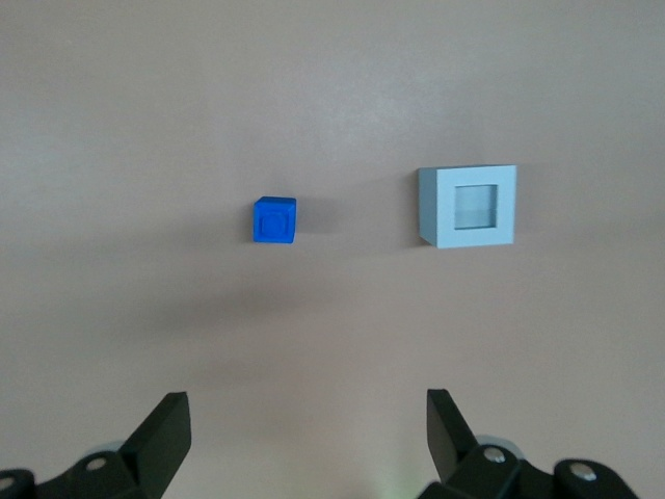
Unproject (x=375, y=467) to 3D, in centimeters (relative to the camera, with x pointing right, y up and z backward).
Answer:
(6.0, -34.1, -62.4)

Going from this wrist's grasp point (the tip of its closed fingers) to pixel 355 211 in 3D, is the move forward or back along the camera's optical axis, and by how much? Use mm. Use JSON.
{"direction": "forward", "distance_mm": 377}

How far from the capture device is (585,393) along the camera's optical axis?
619mm

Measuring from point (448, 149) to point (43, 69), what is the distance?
501 mm

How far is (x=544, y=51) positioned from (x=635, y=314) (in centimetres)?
40.4

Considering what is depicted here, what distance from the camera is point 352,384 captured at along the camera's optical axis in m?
0.59

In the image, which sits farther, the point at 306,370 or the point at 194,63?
the point at 306,370

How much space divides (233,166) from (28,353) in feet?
1.27

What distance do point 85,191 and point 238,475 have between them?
46.5cm

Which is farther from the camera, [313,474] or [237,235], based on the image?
[313,474]

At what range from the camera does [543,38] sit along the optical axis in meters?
0.50

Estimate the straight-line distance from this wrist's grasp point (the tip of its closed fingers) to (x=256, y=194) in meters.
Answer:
0.40

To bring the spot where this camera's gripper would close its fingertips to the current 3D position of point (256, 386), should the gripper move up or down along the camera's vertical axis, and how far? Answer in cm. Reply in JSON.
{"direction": "down", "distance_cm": 14.4}

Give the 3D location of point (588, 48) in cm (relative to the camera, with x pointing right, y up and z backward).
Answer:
(31.9, 25.6, -50.3)

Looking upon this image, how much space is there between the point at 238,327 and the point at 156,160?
9.65 inches

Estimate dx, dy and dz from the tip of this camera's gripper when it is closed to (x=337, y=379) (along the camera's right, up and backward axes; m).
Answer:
(0.010, -0.137, -0.430)

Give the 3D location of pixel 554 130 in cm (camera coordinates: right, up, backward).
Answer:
(28.7, 15.8, -52.5)

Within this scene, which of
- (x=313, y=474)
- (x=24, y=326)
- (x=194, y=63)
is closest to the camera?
(x=194, y=63)

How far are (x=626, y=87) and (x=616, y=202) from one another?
150 millimetres

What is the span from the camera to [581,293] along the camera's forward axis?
0.58 metres

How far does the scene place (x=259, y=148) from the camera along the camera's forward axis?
50.5cm

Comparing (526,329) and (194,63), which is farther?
(526,329)

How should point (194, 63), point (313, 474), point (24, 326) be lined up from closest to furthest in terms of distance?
point (194, 63)
point (24, 326)
point (313, 474)

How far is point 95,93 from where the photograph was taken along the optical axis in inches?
18.79

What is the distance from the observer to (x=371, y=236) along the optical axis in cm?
54.1

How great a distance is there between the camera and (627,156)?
1.768ft

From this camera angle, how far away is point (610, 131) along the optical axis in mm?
530
